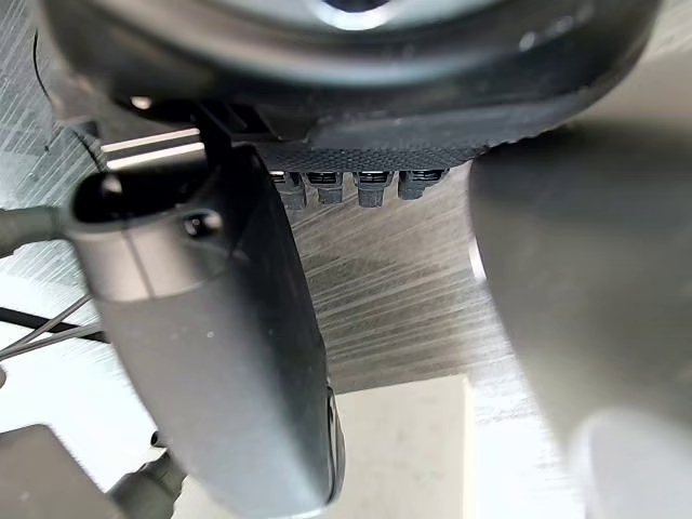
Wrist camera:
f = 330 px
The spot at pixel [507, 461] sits eighty-eight centimetres from the camera.
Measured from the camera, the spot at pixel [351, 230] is seventy-seven centimetres away.
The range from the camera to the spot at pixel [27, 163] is seventy-nine centimetres.
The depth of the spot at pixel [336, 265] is eighty-two centimetres.
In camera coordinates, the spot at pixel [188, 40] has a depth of four centimetres.
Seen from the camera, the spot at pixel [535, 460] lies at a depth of eighty-six centimetres.
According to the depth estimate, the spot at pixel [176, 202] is five centimetres from the camera.
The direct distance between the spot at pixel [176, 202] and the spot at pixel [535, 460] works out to one hundred nine centimetres.
